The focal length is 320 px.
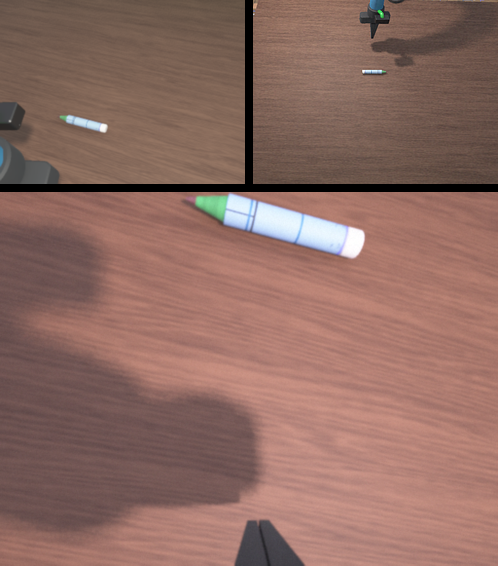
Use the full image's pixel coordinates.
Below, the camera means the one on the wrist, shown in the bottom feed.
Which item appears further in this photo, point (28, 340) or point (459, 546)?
point (459, 546)

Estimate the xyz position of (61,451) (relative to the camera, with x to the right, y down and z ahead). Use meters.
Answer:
(-0.097, 0.038, 0.164)

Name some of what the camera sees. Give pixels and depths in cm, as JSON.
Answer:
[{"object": "marker", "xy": [282, 224], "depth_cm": 18.9}]

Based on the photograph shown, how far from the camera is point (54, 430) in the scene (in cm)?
16.5

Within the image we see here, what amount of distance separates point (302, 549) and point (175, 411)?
0.105 metres

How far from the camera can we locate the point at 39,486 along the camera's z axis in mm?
160

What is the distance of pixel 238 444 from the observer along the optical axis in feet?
0.591

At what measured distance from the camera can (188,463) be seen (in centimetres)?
17.4

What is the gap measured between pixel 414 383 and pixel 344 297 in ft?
0.235

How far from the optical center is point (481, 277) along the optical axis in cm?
22.8

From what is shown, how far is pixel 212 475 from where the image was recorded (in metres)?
0.175

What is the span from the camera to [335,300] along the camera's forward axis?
0.205 metres

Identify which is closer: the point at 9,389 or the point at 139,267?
the point at 9,389

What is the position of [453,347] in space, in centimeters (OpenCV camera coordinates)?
(13.9, -2.1, 21.5)

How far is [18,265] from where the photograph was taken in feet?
0.574

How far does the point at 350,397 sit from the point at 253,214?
125mm

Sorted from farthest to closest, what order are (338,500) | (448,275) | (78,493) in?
(448,275) > (338,500) > (78,493)

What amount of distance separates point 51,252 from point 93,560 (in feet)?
0.547
